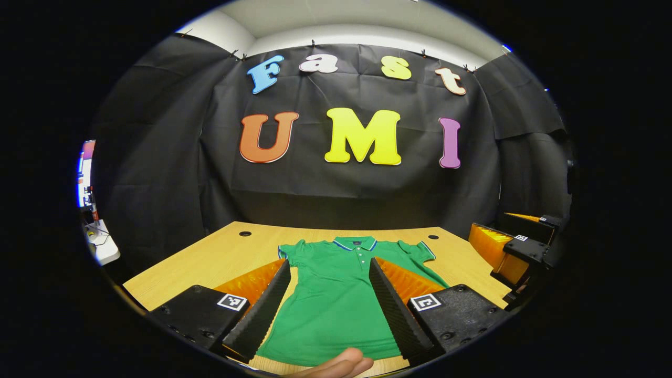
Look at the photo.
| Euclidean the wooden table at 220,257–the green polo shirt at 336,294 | 0.363 meters |
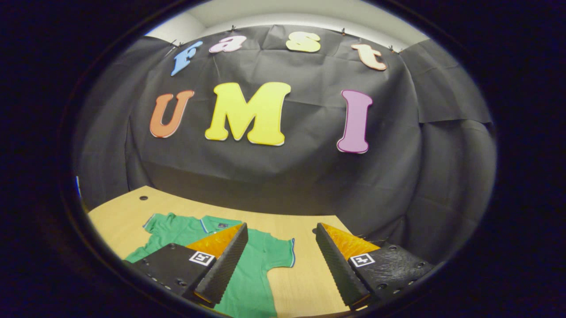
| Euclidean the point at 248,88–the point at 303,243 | 0.744 meters |
